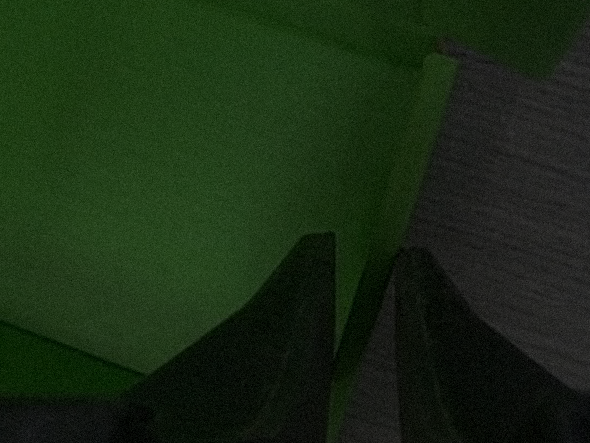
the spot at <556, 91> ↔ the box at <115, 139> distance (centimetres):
8
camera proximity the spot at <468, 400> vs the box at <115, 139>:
spot at <468, 400>
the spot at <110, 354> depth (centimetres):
18
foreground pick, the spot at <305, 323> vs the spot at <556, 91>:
spot at <305, 323>
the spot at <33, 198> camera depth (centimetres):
17
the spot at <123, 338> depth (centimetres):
17
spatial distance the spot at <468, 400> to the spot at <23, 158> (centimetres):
12
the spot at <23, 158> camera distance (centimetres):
17
